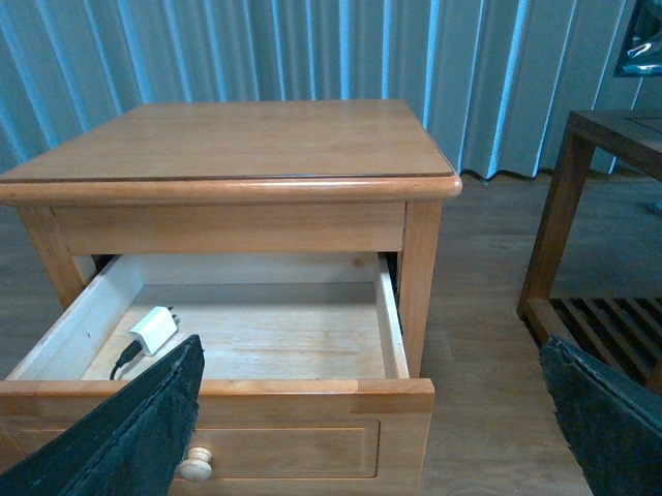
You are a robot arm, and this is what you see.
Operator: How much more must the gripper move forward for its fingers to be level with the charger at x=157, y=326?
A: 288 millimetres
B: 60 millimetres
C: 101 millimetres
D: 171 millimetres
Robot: A
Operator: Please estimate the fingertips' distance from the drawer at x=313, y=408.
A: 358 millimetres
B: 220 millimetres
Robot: B
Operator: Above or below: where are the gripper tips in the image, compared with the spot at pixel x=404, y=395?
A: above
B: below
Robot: A
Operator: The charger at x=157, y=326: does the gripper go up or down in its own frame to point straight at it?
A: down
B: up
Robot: A
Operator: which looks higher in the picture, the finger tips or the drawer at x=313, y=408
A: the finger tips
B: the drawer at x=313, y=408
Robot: A
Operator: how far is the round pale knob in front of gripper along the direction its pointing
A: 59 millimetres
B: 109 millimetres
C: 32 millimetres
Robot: B
